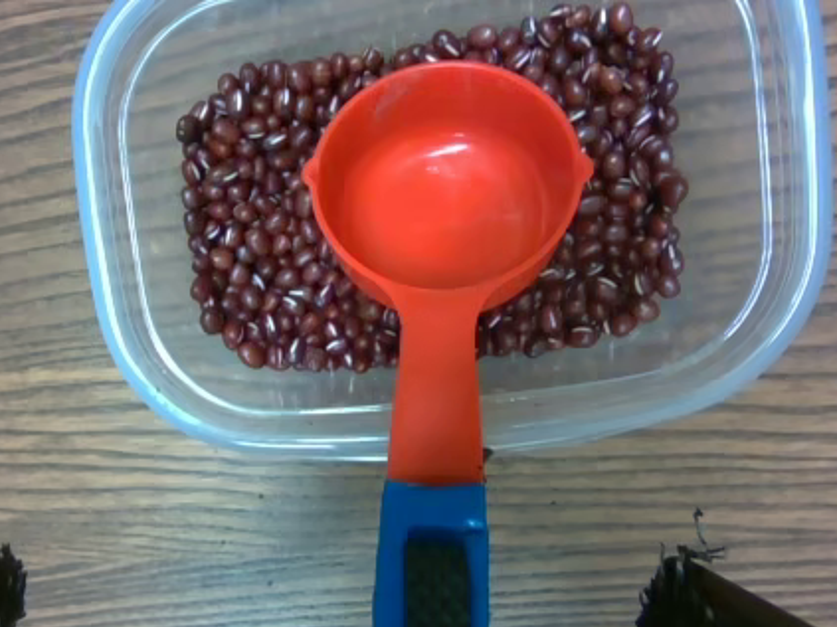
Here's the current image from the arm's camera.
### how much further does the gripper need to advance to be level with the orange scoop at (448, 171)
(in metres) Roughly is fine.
0.10m

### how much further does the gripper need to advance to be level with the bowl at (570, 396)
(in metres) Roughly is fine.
0.06m

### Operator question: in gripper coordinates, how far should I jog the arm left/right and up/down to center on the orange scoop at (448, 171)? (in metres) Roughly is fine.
right by 0.03m and up by 0.04m

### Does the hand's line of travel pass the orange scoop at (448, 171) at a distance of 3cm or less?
no

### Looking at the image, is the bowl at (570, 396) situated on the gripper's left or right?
right

